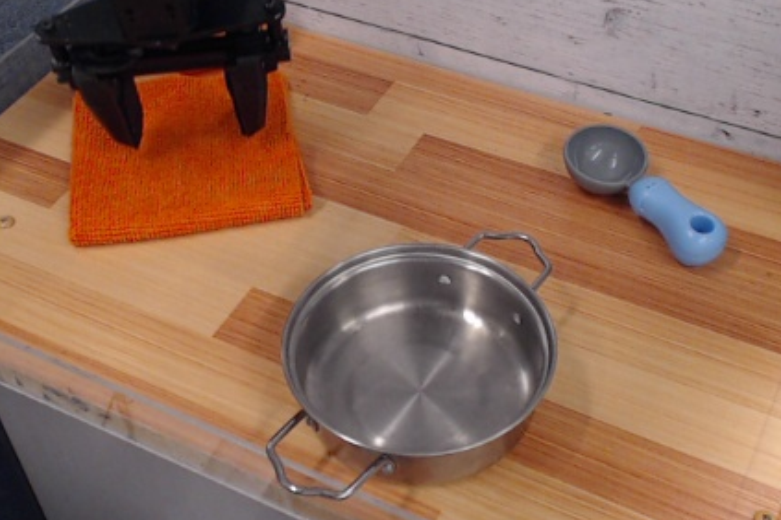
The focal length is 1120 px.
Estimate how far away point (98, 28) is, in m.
0.46
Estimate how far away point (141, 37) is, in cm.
45.6
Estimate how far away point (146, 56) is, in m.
0.48
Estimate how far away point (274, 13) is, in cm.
46.0
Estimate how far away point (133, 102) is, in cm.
51.6
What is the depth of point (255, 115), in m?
0.50
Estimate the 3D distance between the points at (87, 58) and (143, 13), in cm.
4.2
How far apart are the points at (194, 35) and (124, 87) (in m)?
0.06
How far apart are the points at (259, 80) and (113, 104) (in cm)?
6.5
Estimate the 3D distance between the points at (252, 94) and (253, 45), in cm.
2.4
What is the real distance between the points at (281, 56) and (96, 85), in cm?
7.9
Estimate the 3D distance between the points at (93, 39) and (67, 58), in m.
0.02
